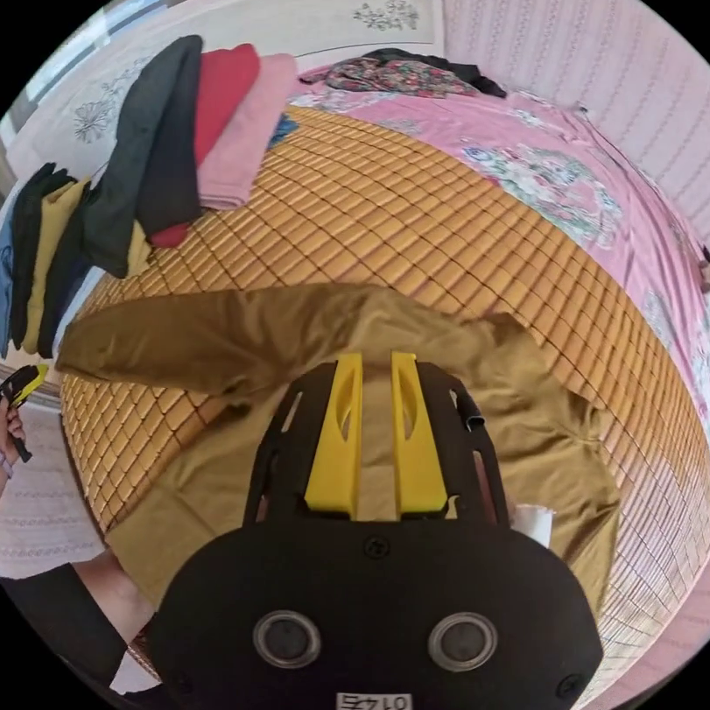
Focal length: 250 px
### i need the depth for pixel column 296, row 174
Give it in inches. Number only.
12.0

### What depth does the camera see pixel column 415, row 566 at? Give it in inches. Number only.
1.5

### How far away from the viewer does pixel column 201, row 342 sit? Give it in inches. Number only.
9.1

